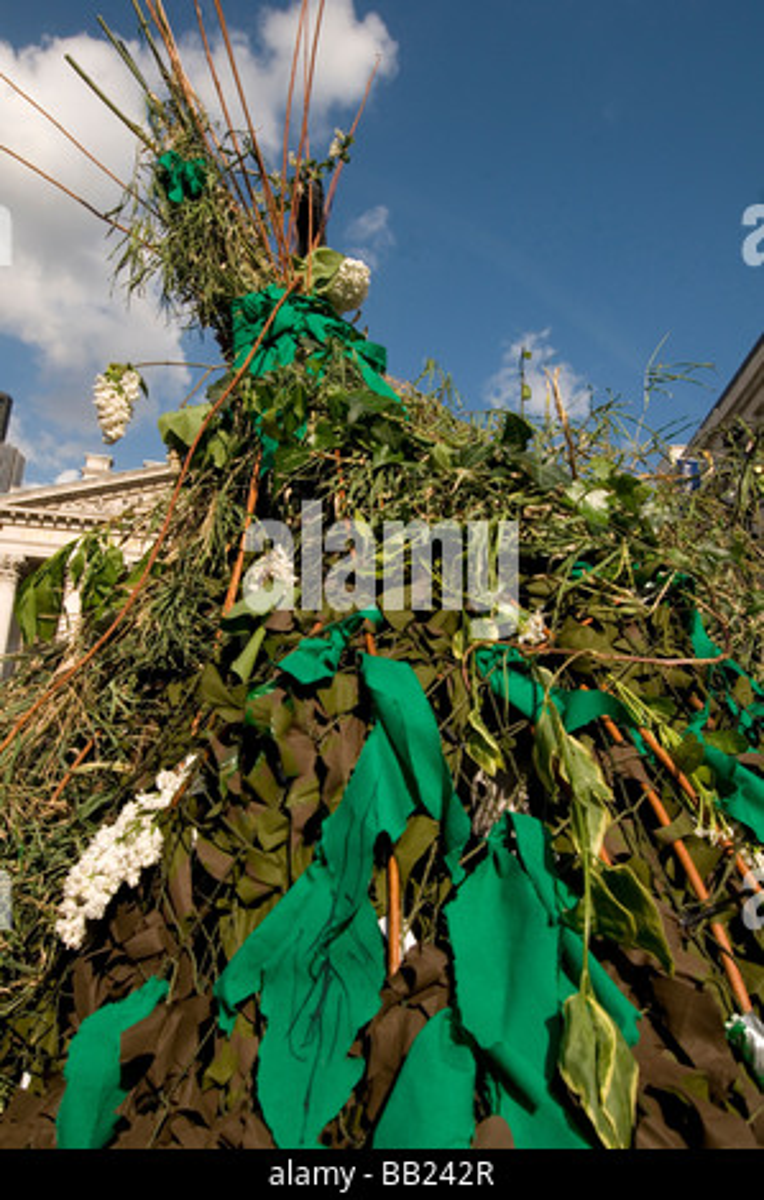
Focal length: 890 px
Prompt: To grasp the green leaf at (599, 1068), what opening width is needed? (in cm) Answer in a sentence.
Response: The real width of the green leaf at (599, 1068) is roughly 4.6 cm.

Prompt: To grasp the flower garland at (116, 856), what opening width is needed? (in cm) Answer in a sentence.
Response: The real width of the flower garland at (116, 856) is roughly 5.1 cm.

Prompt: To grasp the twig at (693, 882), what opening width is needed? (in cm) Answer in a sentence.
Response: The real width of the twig at (693, 882) is roughly 1.0 cm.

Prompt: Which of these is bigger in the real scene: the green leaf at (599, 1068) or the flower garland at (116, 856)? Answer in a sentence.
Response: Regardless of how they appear in the image, the bigger of the green leaf at (599, 1068) and the flower garland at (116, 856) is the flower garland.

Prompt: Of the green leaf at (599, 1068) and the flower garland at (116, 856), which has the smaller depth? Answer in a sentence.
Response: When the green leaf at (599, 1068) and the flower garland at (116, 856) are compared by distance to the camera, the closer is the green leaf.

